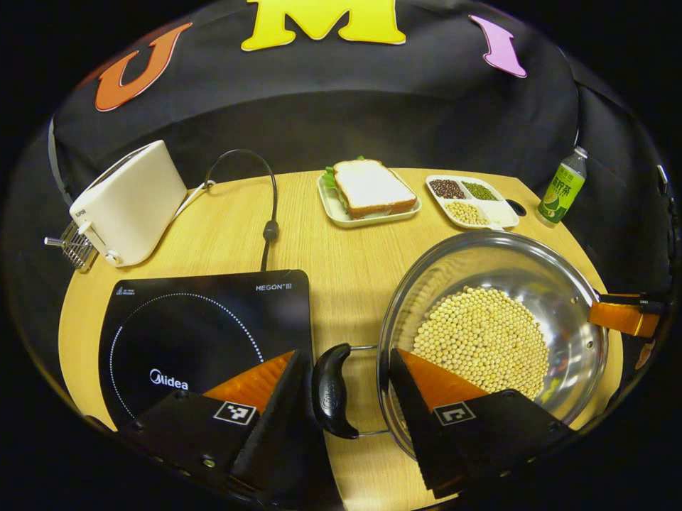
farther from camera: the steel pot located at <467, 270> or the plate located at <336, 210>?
the plate

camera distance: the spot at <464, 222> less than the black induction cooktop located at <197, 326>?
no

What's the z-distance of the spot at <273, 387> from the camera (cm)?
9.6 cm

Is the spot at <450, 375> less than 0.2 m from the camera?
yes

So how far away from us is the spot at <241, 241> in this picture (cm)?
30.8 cm

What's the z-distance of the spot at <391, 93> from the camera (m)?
0.390 m

